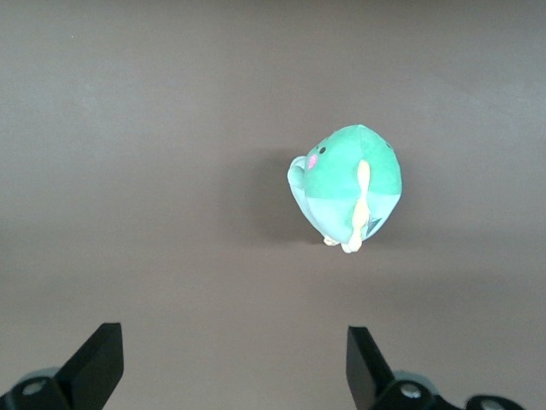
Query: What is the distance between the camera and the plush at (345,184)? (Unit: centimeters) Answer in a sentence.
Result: The plush at (345,184) sits about 38.5 centimeters away.
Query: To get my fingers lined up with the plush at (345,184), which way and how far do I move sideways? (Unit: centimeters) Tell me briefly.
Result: 9.5 centimeters right or so.
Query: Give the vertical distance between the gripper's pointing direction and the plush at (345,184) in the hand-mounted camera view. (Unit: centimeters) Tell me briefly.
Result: 4.5 centimeters up relative to the gripper axis.
